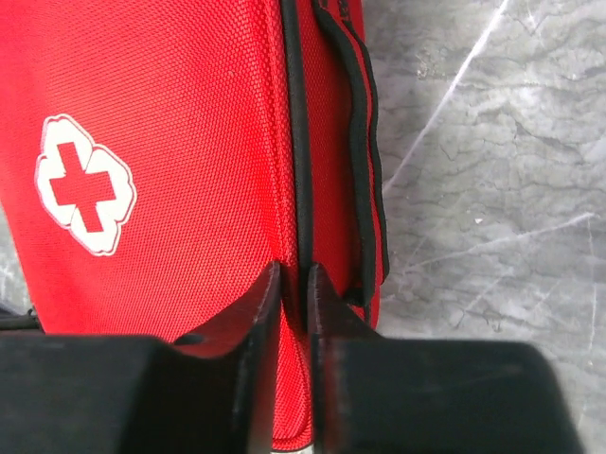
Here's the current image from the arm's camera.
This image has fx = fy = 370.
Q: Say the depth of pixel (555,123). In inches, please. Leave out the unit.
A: 6.4
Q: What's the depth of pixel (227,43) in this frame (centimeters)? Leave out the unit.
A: 12.1
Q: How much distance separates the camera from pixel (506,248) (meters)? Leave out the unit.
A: 0.186
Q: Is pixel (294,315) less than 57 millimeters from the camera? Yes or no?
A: no
